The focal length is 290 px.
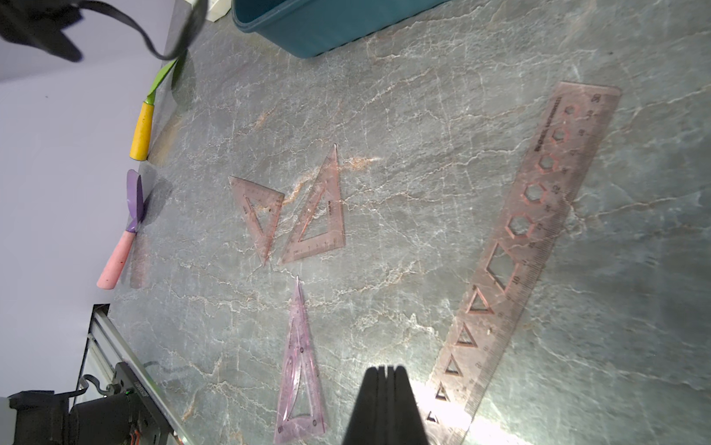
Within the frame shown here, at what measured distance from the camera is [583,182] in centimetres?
14.0

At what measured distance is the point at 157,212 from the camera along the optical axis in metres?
0.503

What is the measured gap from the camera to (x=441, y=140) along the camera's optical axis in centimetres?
19.4

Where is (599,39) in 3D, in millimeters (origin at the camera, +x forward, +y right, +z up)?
(143, 129, 90)

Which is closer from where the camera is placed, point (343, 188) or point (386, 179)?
point (386, 179)

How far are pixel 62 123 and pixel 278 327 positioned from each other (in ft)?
1.971

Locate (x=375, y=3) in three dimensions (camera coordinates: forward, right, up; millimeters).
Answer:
(211, 15, 148)

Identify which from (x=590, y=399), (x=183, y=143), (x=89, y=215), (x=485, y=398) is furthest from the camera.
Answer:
(x=89, y=215)

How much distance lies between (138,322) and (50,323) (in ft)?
0.882

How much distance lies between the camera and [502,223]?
0.162m

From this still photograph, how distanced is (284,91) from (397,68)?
0.147 m

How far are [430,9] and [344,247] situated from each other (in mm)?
180

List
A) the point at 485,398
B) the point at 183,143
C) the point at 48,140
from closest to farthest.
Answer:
the point at 485,398, the point at 183,143, the point at 48,140

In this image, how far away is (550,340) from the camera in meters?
0.141

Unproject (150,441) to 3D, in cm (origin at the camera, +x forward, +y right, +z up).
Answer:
(37.5, -24.4, -24.5)

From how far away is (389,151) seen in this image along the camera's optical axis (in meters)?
0.221

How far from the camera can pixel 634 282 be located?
0.123 m

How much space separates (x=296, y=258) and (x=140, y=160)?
0.511 metres

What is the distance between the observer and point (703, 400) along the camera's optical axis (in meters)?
0.105

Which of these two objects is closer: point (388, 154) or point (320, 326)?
point (388, 154)

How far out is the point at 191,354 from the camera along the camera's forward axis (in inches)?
14.48

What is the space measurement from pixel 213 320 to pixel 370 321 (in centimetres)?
22.3

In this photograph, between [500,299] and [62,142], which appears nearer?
[500,299]
